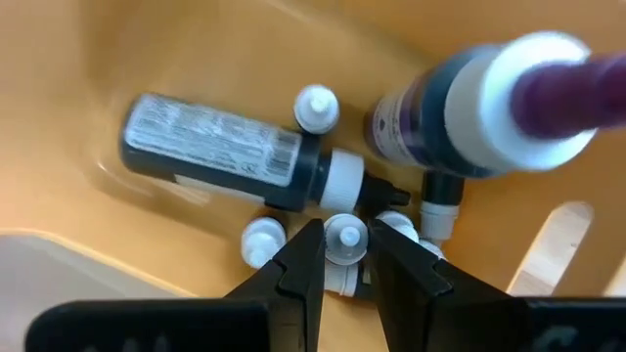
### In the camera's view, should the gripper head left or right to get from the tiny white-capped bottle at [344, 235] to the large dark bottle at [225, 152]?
left

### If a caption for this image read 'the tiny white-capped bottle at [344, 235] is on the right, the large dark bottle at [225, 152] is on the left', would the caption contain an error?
no

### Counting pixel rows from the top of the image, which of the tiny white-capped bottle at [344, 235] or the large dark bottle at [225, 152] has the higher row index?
the tiny white-capped bottle

